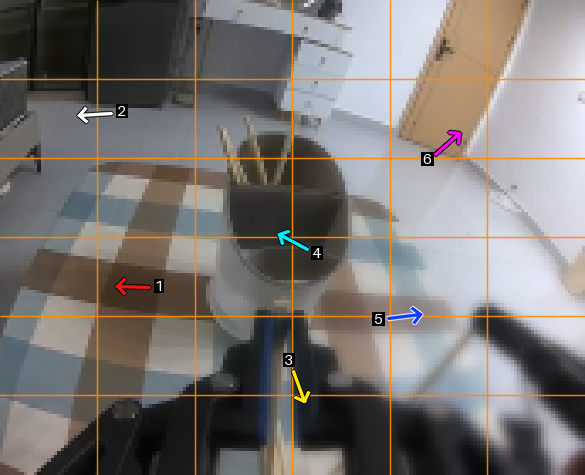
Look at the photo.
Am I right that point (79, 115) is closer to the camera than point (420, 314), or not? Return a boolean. False
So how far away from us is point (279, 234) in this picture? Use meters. About 0.282 meters.
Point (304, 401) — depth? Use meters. About 0.069 meters.
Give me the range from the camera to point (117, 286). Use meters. About 0.299 meters.
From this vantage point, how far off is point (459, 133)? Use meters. About 2.698 meters.
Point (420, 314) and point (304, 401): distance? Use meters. About 0.395 meters.
